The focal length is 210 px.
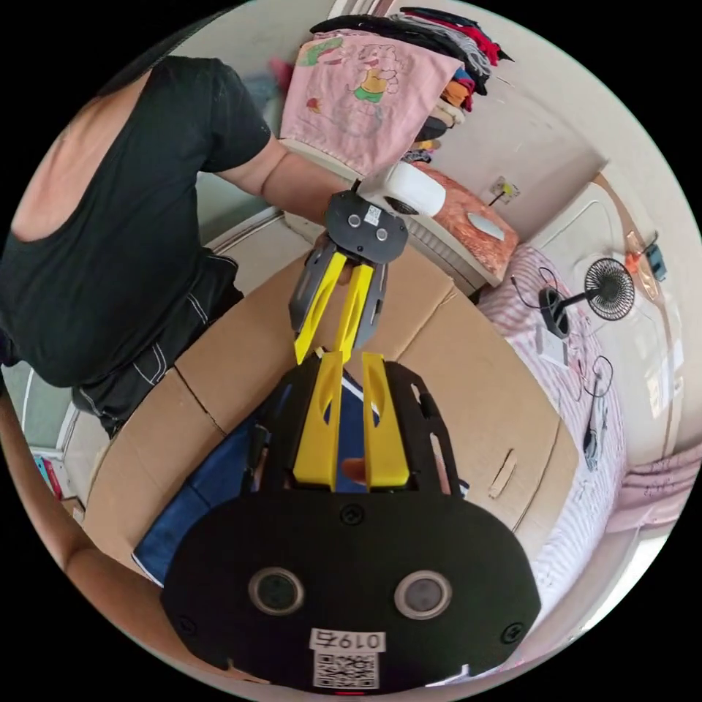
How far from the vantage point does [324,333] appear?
476mm

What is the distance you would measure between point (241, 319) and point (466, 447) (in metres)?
0.676

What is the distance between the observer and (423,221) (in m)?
0.917

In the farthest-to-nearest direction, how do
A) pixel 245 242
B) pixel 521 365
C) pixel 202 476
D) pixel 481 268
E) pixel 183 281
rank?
1. pixel 245 242
2. pixel 481 268
3. pixel 521 365
4. pixel 183 281
5. pixel 202 476

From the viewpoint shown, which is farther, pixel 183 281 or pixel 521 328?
pixel 521 328

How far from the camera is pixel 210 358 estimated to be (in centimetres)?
41.4

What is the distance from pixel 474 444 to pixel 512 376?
0.312 m

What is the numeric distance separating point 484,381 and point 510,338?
11.98 inches

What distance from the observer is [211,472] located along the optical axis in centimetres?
32.8

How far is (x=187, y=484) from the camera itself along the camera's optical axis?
11.95 inches

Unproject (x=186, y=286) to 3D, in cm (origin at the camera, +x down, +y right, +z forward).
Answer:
(-20.0, -46.8, 44.7)

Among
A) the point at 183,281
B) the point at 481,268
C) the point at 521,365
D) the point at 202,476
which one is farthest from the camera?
the point at 481,268

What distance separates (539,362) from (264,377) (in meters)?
1.083

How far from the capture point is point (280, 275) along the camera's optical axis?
0.514 m

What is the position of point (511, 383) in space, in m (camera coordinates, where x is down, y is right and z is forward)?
(0.091, 0.559, 0.602)

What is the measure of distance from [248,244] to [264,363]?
1.852m

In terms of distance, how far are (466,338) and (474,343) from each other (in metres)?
0.034

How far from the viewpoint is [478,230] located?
942mm

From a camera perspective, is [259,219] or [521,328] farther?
[259,219]

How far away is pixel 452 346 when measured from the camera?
0.560 m

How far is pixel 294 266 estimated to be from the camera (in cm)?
53.0

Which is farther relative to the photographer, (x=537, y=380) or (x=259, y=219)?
(x=259, y=219)

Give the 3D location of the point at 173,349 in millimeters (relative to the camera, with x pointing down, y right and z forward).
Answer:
(-19, -448, 398)
